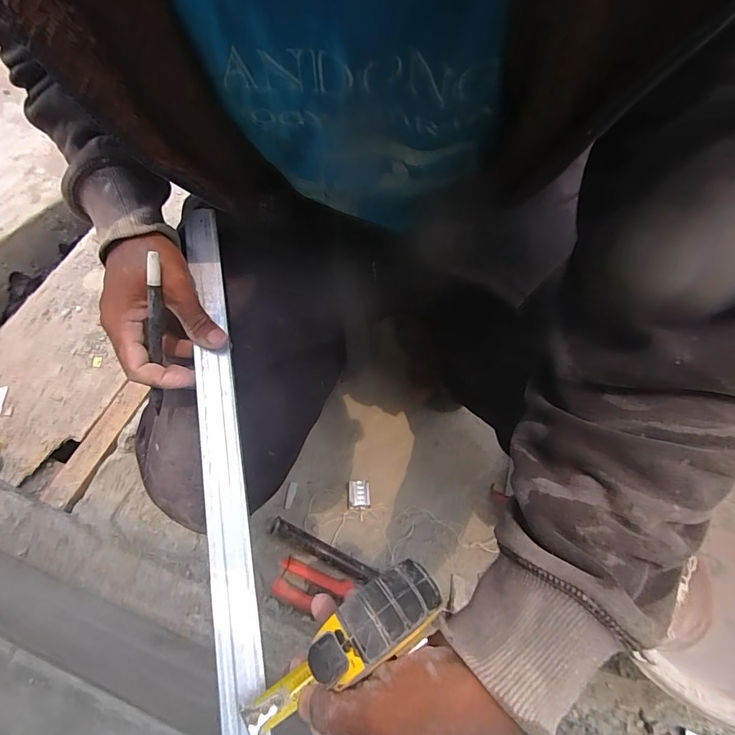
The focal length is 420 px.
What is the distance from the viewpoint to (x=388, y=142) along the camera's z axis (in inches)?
10.32

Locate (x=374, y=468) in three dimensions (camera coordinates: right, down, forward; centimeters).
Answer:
(0.8, 14.4, 60.4)

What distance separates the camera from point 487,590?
23.8 centimetres

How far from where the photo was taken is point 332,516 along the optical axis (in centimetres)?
56.4

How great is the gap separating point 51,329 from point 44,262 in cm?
15.6

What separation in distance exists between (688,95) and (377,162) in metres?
0.166

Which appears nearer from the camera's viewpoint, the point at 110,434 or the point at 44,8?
the point at 44,8

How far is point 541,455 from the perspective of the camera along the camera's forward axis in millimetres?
253

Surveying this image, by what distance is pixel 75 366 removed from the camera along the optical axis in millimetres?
634

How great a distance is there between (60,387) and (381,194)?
59.2 cm

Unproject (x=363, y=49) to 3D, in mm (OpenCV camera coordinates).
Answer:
(-3, -154, 200)

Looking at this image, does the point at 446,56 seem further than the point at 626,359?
No

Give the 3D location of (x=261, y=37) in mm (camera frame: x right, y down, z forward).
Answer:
(-54, -166, 205)

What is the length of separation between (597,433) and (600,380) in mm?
31

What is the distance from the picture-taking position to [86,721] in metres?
0.263

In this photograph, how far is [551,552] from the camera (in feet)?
0.705

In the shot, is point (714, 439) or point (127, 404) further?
point (127, 404)

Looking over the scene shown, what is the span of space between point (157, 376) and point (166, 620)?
30.6 cm

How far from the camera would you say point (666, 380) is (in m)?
0.219

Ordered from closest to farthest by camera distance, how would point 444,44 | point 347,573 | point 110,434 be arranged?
point 444,44 < point 347,573 < point 110,434

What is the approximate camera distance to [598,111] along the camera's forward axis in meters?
0.186

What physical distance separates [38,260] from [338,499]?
0.668m

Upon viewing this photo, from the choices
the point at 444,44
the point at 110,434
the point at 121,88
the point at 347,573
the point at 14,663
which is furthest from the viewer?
the point at 110,434
